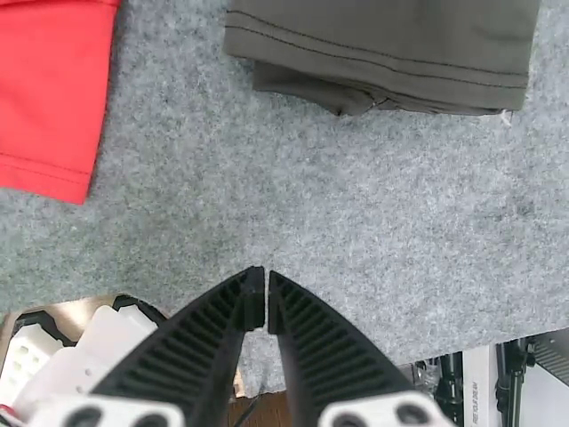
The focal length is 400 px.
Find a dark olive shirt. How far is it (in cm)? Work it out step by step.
Position in the image: (382, 45)
Opposite edges: (244, 58), (529, 58)
Size in the image = 529 − 244 = 285 px
True size ≈ 14.2 cm
Distance from the camera = focal length × true size / size in the image = 400 × 14.2 / 285 = 19.9 cm
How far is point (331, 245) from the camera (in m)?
0.26
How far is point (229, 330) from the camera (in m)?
0.10
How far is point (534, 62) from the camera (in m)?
0.25
